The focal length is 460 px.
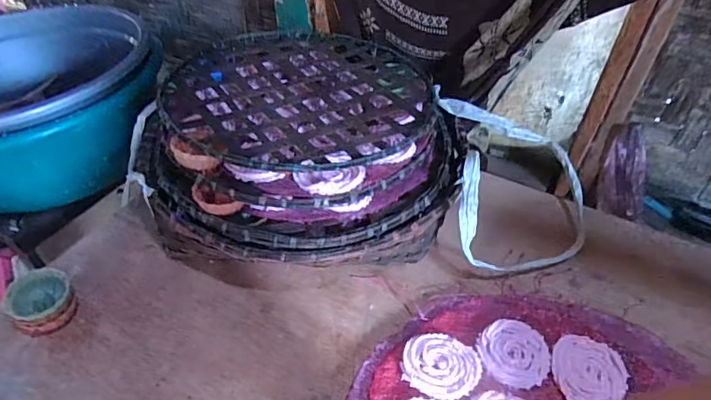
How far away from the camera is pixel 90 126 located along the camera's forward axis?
668mm

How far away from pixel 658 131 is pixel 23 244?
3.384ft

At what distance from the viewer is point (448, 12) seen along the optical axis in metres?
0.676

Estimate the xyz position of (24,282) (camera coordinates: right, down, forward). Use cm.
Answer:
(-36.6, 9.1, 51.0)

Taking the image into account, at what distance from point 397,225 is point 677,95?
506 millimetres

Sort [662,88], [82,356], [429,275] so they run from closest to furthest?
[82,356], [429,275], [662,88]

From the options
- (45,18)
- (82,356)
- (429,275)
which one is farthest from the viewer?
(45,18)

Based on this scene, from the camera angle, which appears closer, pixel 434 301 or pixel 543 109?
pixel 434 301

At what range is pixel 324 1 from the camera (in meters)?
0.769

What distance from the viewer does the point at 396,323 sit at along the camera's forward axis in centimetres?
54.5

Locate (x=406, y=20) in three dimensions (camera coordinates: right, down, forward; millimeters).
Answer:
(78, -274, 703)

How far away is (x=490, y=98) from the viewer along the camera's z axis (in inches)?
26.47

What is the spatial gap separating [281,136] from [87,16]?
0.761 metres

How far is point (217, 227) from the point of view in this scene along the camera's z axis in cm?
51.1

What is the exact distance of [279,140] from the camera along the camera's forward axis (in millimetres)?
551

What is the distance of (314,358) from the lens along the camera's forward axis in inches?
20.07

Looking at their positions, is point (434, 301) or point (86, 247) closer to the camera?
point (434, 301)

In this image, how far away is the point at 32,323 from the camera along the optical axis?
19.36 inches

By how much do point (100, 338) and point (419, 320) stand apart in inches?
14.22

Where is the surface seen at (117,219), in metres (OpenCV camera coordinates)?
(-0.332, 0.027, 0.641)

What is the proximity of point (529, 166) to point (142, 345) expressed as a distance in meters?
0.689

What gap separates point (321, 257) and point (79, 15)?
0.891m

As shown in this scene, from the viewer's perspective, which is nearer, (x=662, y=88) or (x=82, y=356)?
(x=82, y=356)
